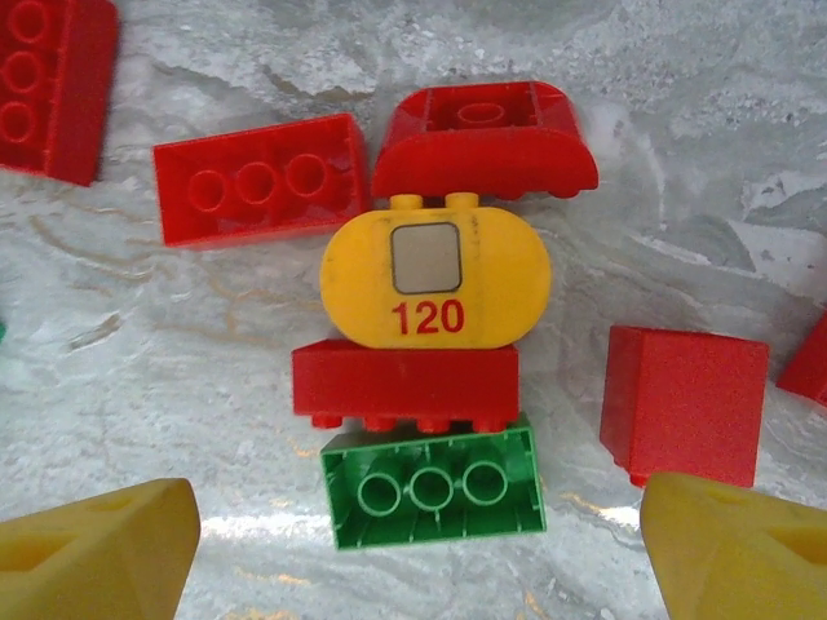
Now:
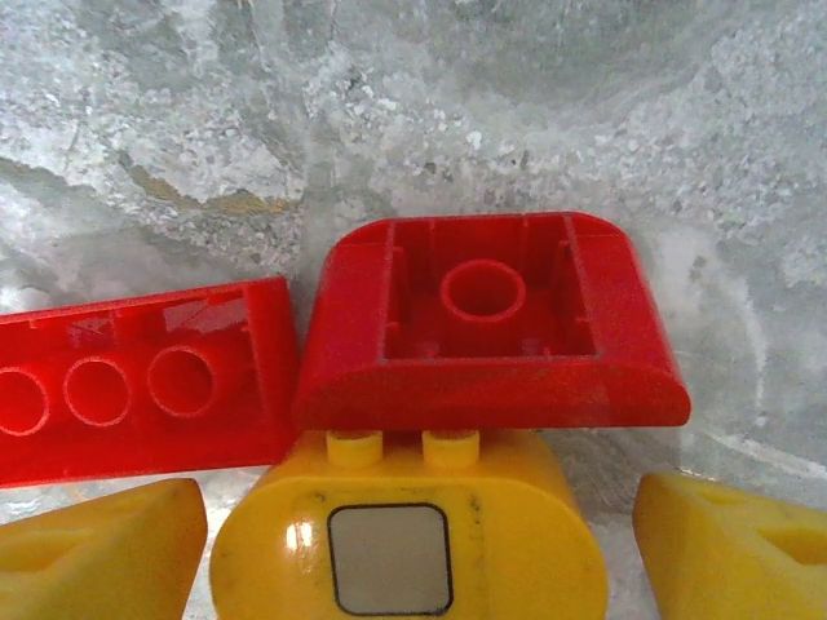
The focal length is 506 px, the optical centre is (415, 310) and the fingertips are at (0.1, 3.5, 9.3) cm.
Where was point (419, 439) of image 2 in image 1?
[443, 200]
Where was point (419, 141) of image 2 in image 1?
[446, 55]
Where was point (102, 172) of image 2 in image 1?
[252, 78]
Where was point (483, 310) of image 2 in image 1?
[480, 119]
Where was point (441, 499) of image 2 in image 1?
[455, 219]
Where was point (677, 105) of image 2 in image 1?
[602, 30]
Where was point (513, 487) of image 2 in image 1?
[496, 211]
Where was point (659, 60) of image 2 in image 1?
[591, 4]
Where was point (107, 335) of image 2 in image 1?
[263, 150]
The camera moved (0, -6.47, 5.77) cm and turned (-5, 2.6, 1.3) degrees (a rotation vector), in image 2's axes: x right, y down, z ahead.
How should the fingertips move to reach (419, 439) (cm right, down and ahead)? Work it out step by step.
Same point in image 1: (443, 200)
Lens distortion: small
With the camera's turn undone = (443, 200) rotated by (5, -2.6, -1.3) degrees = (417, 153)
Disparity in y = 153 - 439 = -286 px
Pixels from centre = 153 - 310 = -157 px
Depth = (focal length * move down - pixels from centre * move ahead) / disparity = (506 * (-6.47) - (-157) * 5.77) / (-286) = (-3273.82 - (-905.89)) / (-286) = -2367.93 / (-286) = 8.3 cm
Right of the camera = (x - centre x) * depth / focal length = (419 - 415) * 8.3 / 506 = 0.1 cm
Down from the camera = (y - centre y) * depth / focal length = (439 - 310) * 8.3 / 506 = 2.1 cm
Offset = (right, down, depth) - fingertips = (0.1, 2.1, 8.3) - (0.1, 3.5, 9.3) = (0.0, -1.4, -1.0) cm
Between the fingers? maybe
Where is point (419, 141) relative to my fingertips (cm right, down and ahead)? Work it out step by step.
Same point in image 1: (446, 55)
Lens distortion: small
With the camera's turn undone = (446, 55) rotated by (5, -2.6, -1.3) degrees = (417, -3)
Disparity in y = -3 - 141 = -144 px
Pixels from centre = -3 - 310 = -313 px
Depth = (focal length * move down - pixels from centre * move ahead) / disparity = (506 * (-6.47) - (-313) * 5.77) / (-144) = (-3273.82 - (-1806.01)) / (-144) = -1467.81 / (-144) = 10.2 cm
Right of the camera = (x - centre x) * depth / focal length = (419 - 415) * 10.2 / 506 = 0.1 cm
Down from the camera = (y - centre y) * depth / focal length = (141 - 310) * 10.2 / 506 = -3.4 cm
Offset = (right, down, depth) - fingertips = (0.1, -3.4, 10.2) - (0.1, 3.5, 9.3) = (0.0, -6.9, 0.9) cm
Between the fingers? no
